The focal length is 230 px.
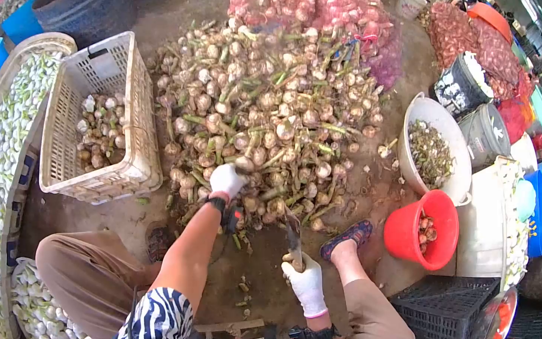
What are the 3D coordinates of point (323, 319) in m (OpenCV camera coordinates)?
(0.110, 0.304, 0.382)

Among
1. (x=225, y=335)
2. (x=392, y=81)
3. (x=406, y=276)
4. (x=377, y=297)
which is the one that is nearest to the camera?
(x=377, y=297)

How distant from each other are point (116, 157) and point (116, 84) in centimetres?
35.2

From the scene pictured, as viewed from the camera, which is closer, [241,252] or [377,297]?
[377,297]

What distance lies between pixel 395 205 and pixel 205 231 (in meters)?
0.841

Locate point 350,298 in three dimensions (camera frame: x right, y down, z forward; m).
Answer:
(0.238, 0.380, 0.567)

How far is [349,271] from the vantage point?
65.1cm

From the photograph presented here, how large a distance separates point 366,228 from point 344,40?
2.373 ft

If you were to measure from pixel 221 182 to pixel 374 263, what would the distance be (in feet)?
2.286

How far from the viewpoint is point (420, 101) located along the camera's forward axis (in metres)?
0.985

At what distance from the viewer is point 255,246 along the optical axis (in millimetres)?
757

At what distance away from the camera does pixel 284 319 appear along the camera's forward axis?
2.341 feet

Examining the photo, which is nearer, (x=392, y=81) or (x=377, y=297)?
(x=377, y=297)

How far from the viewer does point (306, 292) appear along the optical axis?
399 millimetres

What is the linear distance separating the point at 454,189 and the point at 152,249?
1317 millimetres

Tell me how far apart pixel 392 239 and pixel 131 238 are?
991 mm

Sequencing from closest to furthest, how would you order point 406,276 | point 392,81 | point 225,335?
point 225,335 < point 406,276 < point 392,81

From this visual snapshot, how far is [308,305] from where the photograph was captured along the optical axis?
0.390 m

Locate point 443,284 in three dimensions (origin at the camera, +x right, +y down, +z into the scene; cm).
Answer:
(73.9, 49.7, 67.1)

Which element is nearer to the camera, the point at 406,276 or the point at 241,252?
the point at 241,252

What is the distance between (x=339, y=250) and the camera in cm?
71.9

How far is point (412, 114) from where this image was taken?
1014 millimetres

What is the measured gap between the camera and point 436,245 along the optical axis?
73.7 centimetres
